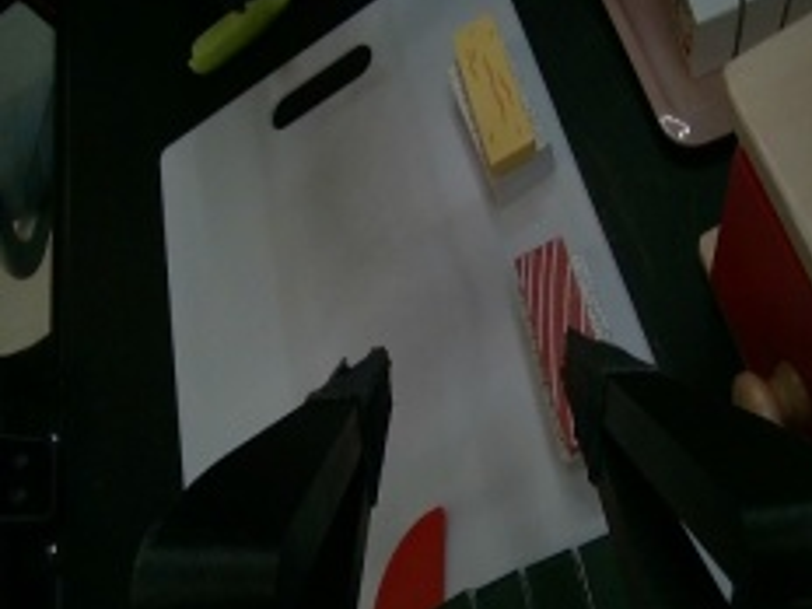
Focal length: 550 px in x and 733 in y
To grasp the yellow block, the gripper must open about 0.025 metres.
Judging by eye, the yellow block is 0.289 metres from the camera.
